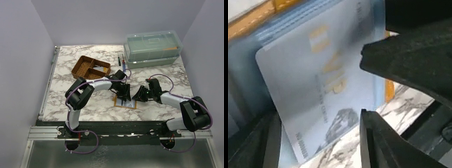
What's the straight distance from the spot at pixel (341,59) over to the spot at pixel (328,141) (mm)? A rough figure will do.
They're about 52 mm apart.
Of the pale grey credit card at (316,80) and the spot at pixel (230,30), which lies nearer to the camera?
Going with the spot at pixel (230,30).
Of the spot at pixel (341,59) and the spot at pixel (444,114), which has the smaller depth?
The spot at pixel (341,59) is closest.
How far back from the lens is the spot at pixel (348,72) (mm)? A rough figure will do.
I'd estimate 162 mm.
